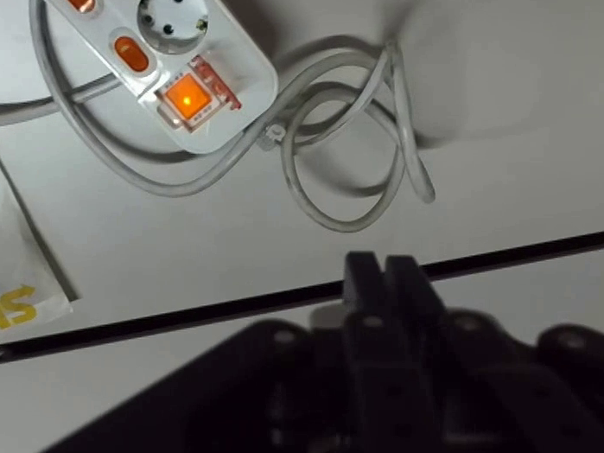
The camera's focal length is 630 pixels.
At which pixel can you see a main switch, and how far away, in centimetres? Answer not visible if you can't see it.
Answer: (187,96), 37.1 centimetres
